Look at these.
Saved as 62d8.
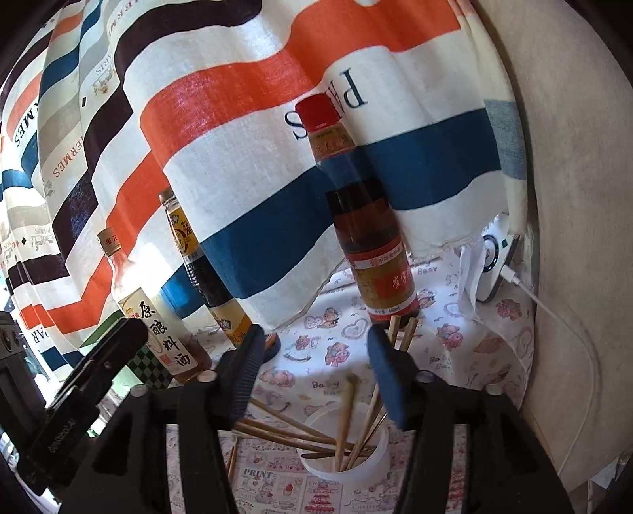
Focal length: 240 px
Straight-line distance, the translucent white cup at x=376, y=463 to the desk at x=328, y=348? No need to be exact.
14 cm
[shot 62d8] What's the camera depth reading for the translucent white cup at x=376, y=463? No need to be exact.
17 cm
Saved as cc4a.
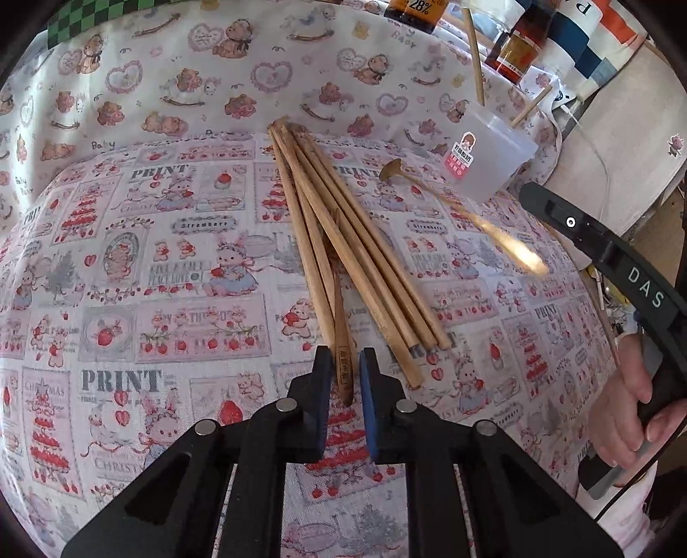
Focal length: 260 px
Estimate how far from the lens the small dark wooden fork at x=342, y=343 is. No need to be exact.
13 cm
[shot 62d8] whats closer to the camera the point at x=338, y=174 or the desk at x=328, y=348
the point at x=338, y=174
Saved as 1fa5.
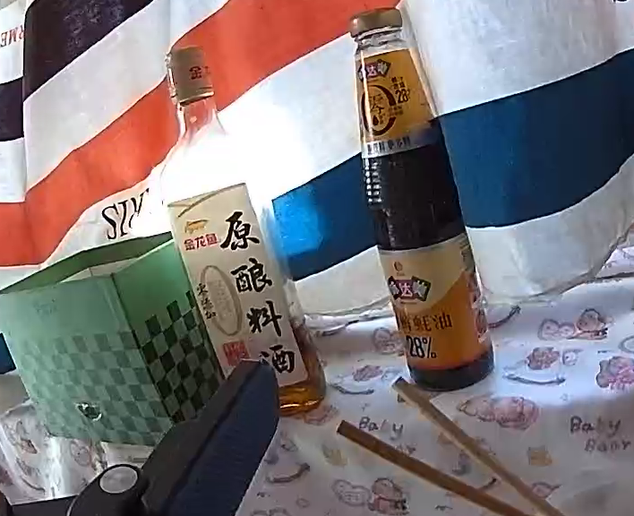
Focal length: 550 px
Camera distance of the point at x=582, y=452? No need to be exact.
28 cm
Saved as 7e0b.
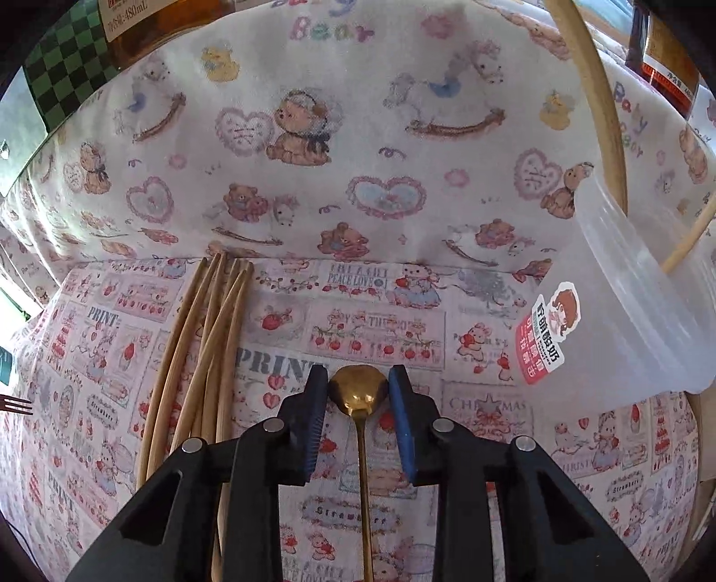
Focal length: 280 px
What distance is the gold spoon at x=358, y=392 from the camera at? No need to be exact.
11 cm
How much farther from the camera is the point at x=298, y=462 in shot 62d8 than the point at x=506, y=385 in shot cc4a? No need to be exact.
12 cm
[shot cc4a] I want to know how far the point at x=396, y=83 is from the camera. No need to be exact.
20 cm
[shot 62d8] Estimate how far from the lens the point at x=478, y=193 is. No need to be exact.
19 cm
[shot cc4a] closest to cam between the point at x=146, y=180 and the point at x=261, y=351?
the point at x=261, y=351
